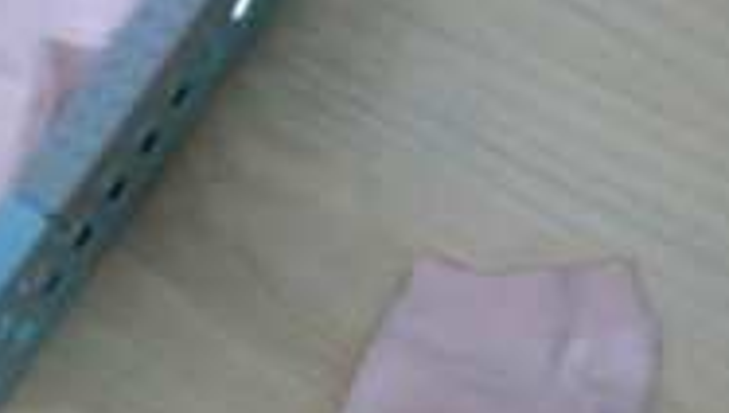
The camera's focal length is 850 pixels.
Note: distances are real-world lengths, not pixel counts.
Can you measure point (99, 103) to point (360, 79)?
10.7cm
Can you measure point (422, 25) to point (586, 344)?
10.4cm
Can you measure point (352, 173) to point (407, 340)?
5.1cm
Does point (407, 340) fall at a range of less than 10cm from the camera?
no
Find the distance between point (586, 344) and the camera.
23.2cm
